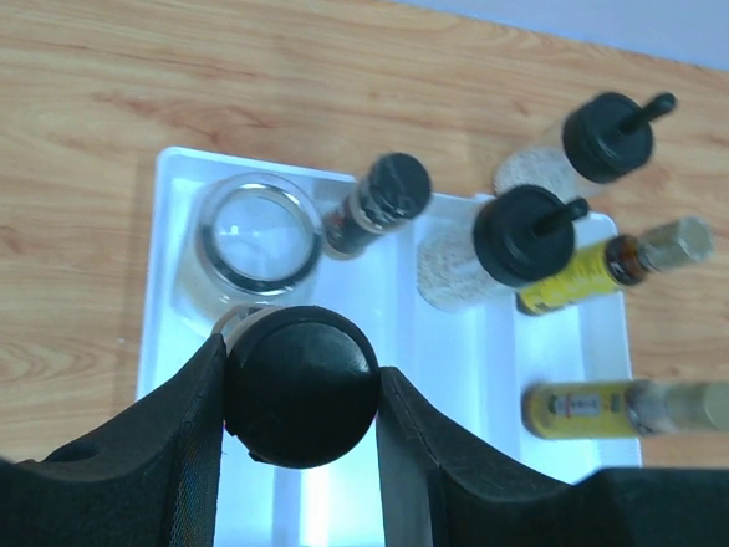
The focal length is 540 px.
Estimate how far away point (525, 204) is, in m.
0.332
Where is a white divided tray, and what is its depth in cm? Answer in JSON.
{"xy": [299, 519], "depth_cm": 36.0}
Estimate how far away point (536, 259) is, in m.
0.327
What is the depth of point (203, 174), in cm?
37.7
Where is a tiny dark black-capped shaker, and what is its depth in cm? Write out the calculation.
Location: (387, 199)
Edges: (358, 182), (390, 230)
Span in the image = sqrt((390 - 358)^2 + (230 - 182)^2) = 58 px
Physical span: about 3.5 cm
Distance from the camera = focal length * physical span / span in the image = 540 * 3.5 / 58 = 32.6 cm
